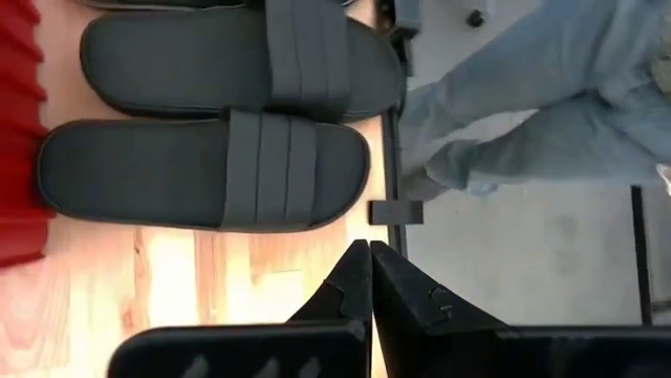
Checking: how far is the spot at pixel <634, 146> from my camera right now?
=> approximately 51.3 centimeters
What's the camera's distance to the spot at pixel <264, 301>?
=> approximately 30.4 centimeters
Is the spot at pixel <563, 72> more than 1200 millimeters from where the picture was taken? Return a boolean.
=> false
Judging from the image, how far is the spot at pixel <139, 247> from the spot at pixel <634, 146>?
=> approximately 67.0 centimeters
